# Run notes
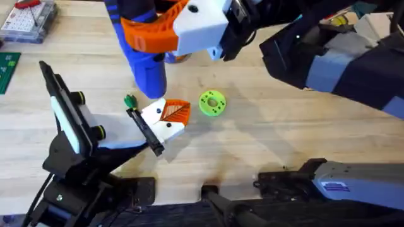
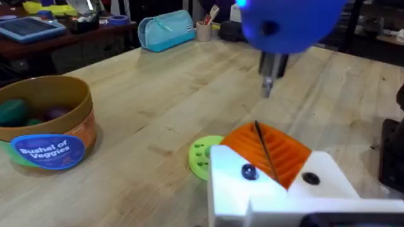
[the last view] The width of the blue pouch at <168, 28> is 4.2 inches.
